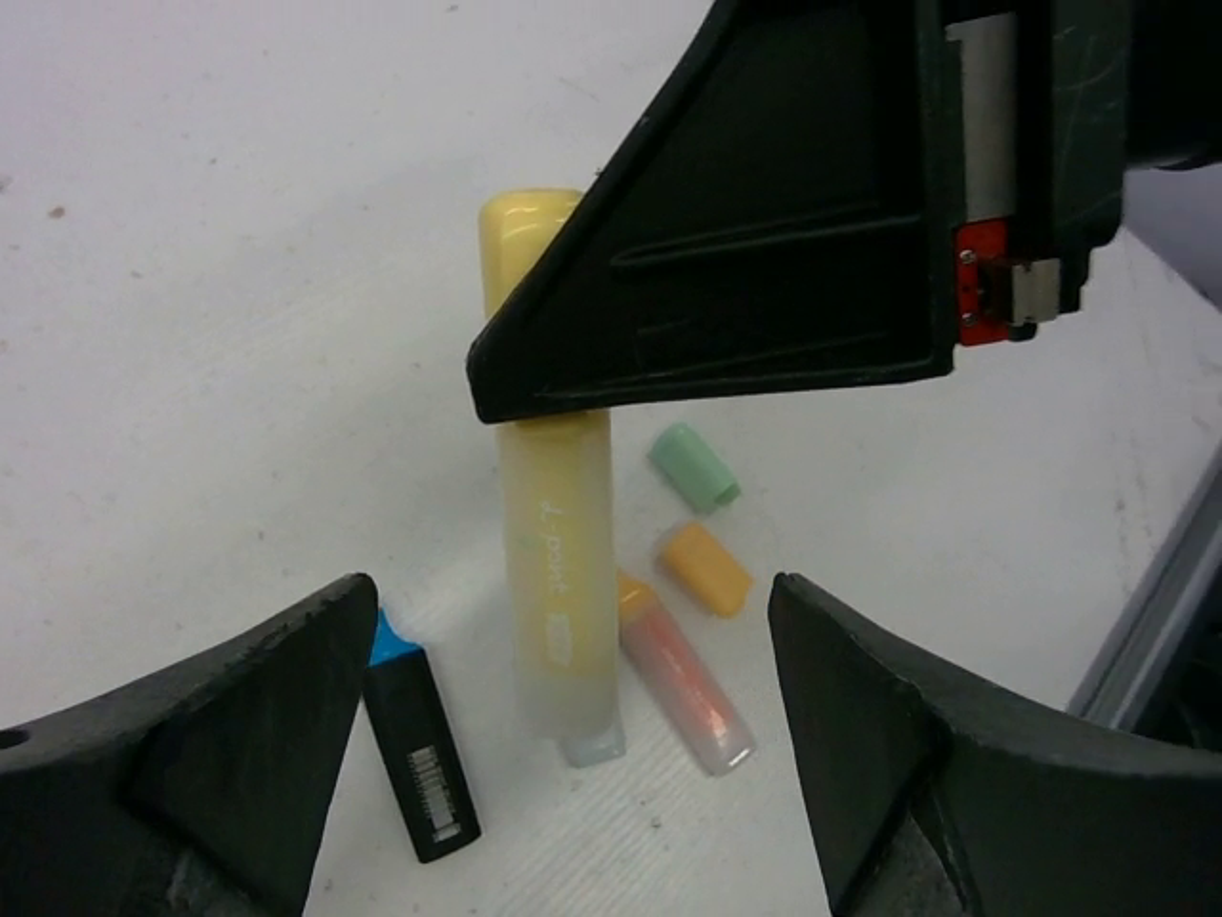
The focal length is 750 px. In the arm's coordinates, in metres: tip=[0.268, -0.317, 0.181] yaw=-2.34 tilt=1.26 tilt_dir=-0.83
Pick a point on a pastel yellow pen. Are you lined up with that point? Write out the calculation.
Pastel yellow pen: at (554, 457)
Where the gripper would land if lowered straight down: (575, 596)
Gap right in the image: about -0.008 m
Gap up in the image: about 0.023 m
Image right, in the arm's axes = (cos(yaw), sin(yaw)) = (cos(-2.34), sin(-2.34)) = (-0.696, -0.718)
Image up, in the arm's axes = (-sin(yaw), cos(yaw)) = (0.718, -0.696)
Move = gap right * image right + gap up * image up = -0.008 * (-0.696, -0.718) + 0.023 * (0.718, -0.696) = (0.022, -0.010) m
Target = tip + move = (0.268, -0.317) + (0.022, -0.010) = (0.290, -0.327) m
Length of the move = sqrt(0.022^2 + (-0.010)^2) = 0.024 m
Lined up (within 0.02 m)? 0.024 >= 0.02, so no
